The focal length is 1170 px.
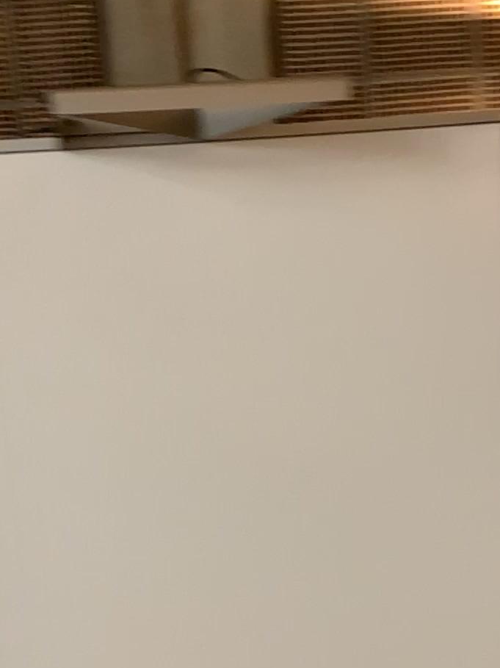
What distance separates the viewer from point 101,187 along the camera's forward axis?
7.88 feet

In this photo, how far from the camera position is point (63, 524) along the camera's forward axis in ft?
7.96

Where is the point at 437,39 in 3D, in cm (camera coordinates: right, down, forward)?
(43, -67, 267)

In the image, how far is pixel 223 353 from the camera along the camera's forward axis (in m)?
2.43

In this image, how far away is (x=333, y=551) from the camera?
2454 mm

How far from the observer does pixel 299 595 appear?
2459 mm

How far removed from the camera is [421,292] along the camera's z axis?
2439mm

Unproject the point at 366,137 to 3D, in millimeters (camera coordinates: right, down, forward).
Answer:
(239, -401, 2415)

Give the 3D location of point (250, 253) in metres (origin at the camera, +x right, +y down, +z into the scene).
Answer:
(0.00, -0.16, 2.42)

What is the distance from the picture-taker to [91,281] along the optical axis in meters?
2.40

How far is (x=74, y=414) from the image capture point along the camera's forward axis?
242 cm

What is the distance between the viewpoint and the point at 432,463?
246 cm
